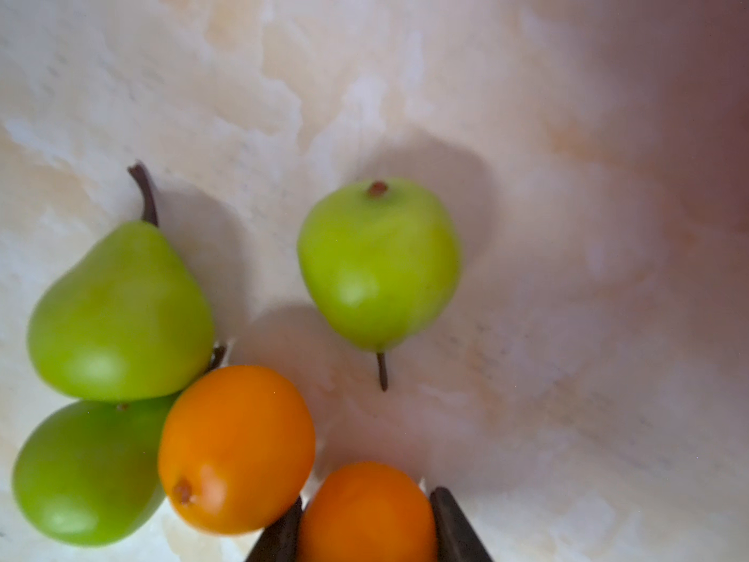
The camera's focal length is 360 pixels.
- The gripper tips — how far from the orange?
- 2.2 cm
